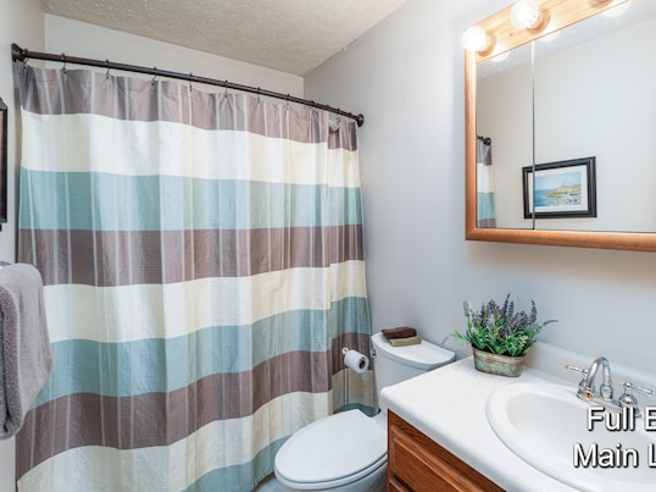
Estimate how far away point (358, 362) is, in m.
1.68
